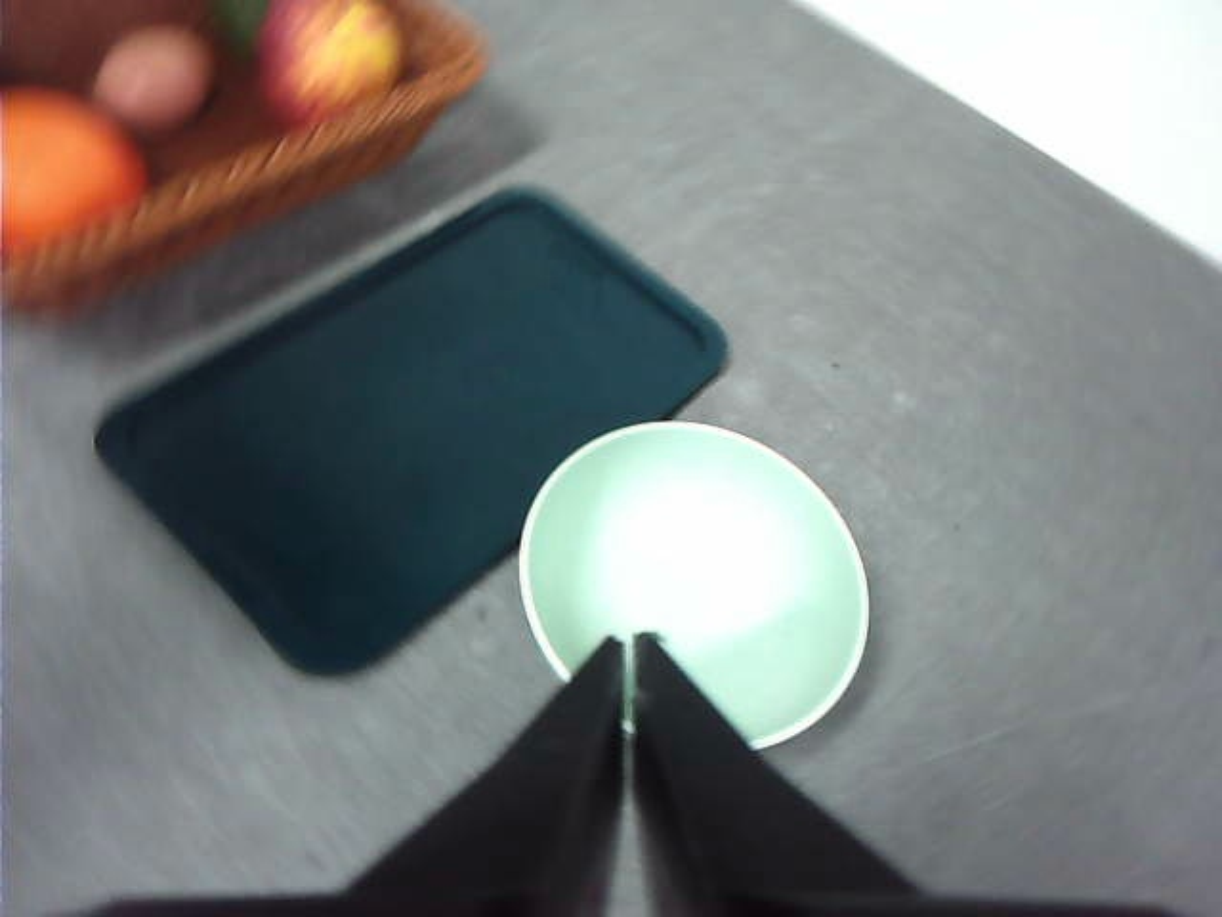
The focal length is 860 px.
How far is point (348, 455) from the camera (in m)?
0.382
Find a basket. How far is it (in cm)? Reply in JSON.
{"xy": [226, 172], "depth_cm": 37.8}
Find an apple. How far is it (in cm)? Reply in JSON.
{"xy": [329, 52], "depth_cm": 42.2}
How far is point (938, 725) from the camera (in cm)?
37.6
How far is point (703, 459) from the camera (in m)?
0.378
